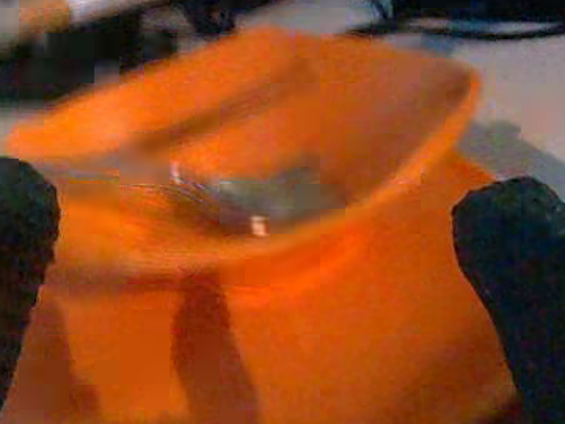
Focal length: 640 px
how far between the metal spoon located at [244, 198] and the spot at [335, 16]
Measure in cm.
approx 31.1 cm
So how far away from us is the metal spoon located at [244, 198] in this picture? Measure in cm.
Close to 26.7 cm.
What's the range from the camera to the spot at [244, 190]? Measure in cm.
Somewhere near 27.1 cm.
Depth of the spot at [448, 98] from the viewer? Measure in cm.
Somewhere near 24.0 cm.
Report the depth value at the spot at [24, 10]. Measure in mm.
Somewhere near 128 mm.
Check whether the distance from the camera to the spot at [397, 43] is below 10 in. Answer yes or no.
no
